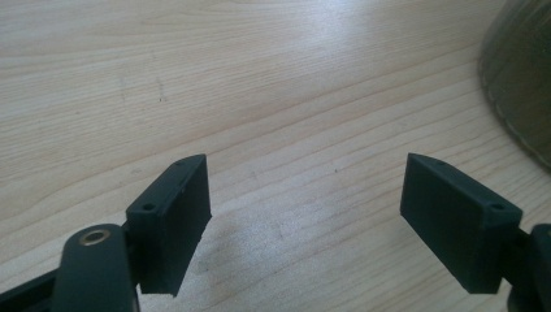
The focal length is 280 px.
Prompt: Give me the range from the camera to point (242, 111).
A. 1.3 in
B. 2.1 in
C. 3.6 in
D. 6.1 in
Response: D

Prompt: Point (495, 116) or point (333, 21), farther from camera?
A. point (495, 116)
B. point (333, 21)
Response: B

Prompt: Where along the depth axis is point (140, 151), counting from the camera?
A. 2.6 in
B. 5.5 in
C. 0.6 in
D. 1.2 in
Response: B

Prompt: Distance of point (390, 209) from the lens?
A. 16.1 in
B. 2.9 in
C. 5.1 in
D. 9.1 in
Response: C

